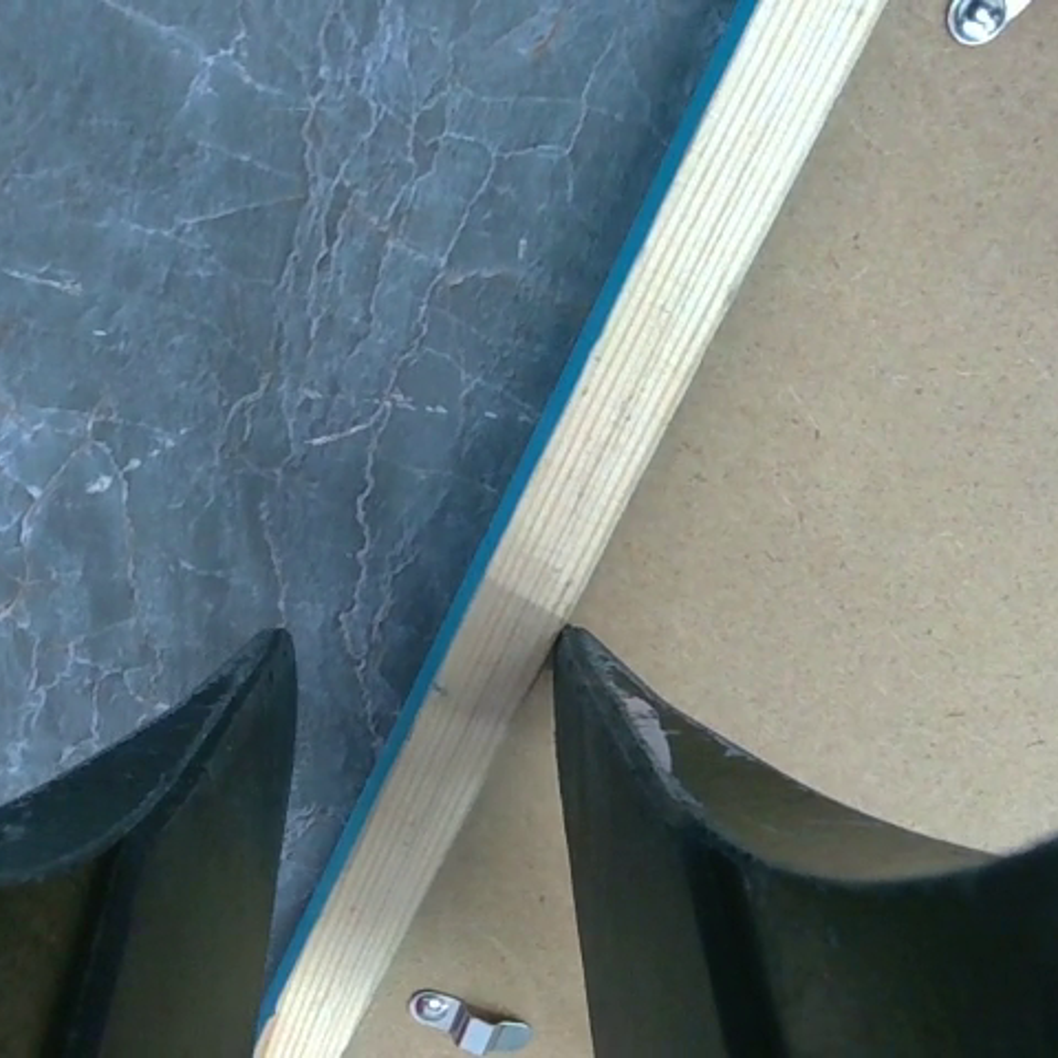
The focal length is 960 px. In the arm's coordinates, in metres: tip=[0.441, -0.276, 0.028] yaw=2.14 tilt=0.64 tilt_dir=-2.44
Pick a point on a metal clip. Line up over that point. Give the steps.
Metal clip: pixel (441, 1008)
Going straight down, the gripper lands at: (422, 646)
Gap right in the image ≈ 0.002 m
Gap up in the image ≈ -0.073 m
Image right, in the arm's axes = (cos(yaw), sin(yaw)) = (cos(2.14), sin(2.14)) = (-0.539, 0.842)
Image up, in the arm's axes = (-sin(yaw), cos(yaw)) = (-0.842, -0.539)
Move = gap right × image right + gap up × image up = 0.002 × (-0.539, 0.842) + (-0.073) × (-0.842, -0.539) = (0.060, 0.041) m
Goal = tip + move = (0.441, -0.276) + (0.060, 0.041) = (0.501, -0.235) m
Length of the move = √(0.060² + 0.041²) = 0.073 m
Already lined up (within 0.02 m)? 0.073 ≥ 0.02, so no
